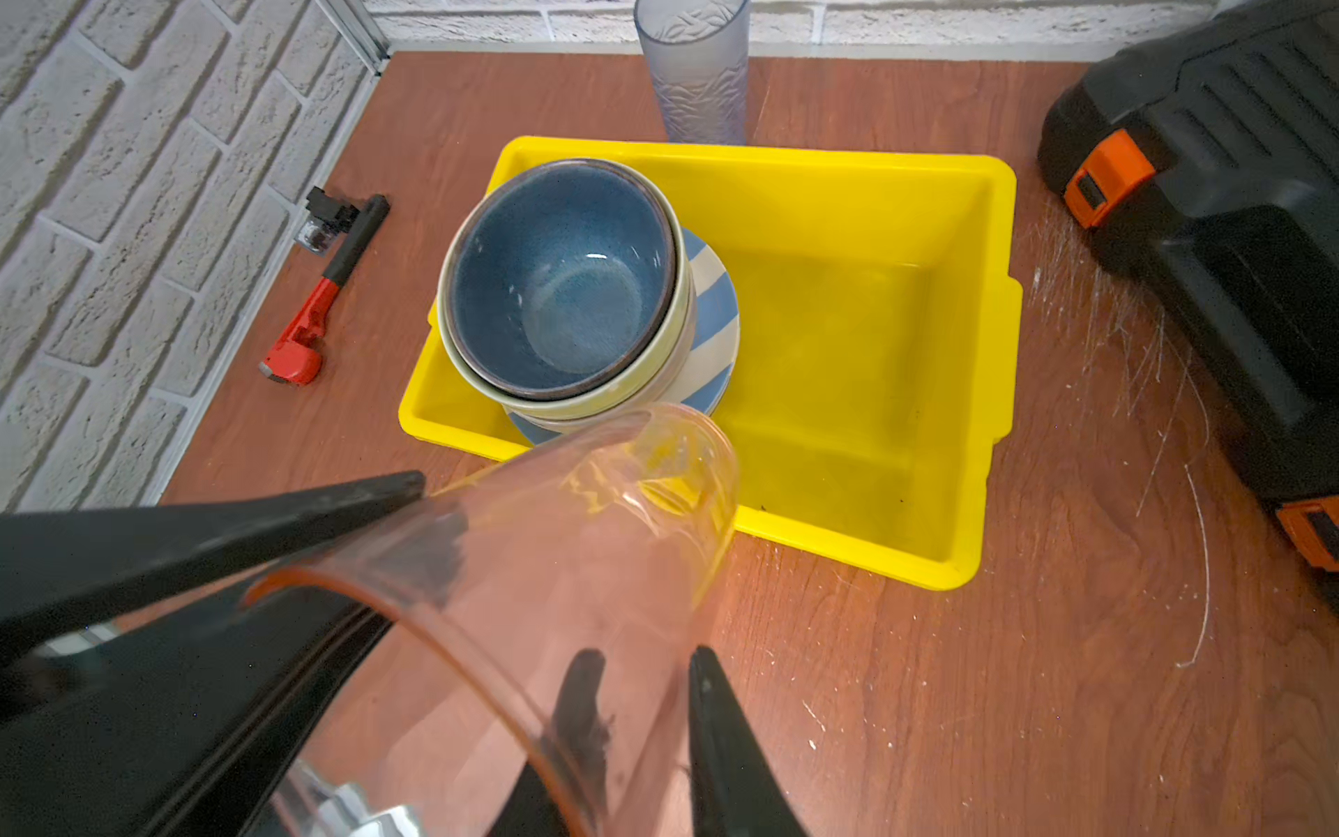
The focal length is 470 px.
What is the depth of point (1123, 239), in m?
0.318
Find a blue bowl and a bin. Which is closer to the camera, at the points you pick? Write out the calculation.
Blue bowl: pixel (566, 277), depth ~ 31.8 cm
Bin: pixel (999, 291), depth ~ 26.3 cm
Depths: 26.3 < 31.8
Answer: bin
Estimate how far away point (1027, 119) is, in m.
0.399
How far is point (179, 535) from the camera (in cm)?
7.5
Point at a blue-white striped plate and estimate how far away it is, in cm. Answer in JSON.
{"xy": [713, 319], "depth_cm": 35.6}
